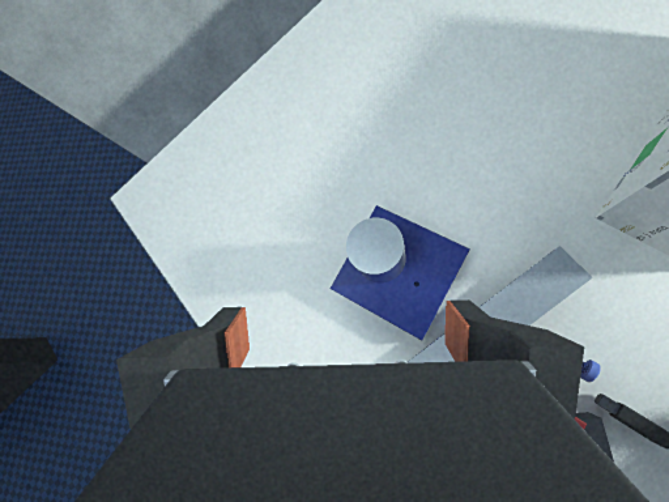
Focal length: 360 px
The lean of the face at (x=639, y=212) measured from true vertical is 0°.
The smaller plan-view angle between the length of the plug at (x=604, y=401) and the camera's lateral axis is 35°.
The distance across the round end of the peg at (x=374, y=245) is 40 mm.
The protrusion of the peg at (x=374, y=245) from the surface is 46 mm.
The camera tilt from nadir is 18°.
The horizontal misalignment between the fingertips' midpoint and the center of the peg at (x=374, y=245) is 57 mm.
